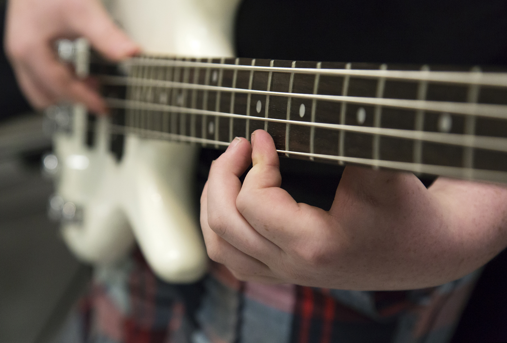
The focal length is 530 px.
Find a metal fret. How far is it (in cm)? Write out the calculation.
Position in the image: (471, 126)
Opposite edges: (467, 177), (475, 67)
Span in the image = √((475 − 467)² + (177 − 67)²) = 110 px
Real span ≈ 4.5 cm
Depth = focal length × real span / span in the image = 530 × 4.5 / 110 = 21.7 cm
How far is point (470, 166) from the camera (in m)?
0.22
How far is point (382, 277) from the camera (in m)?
0.30
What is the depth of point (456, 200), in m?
0.31
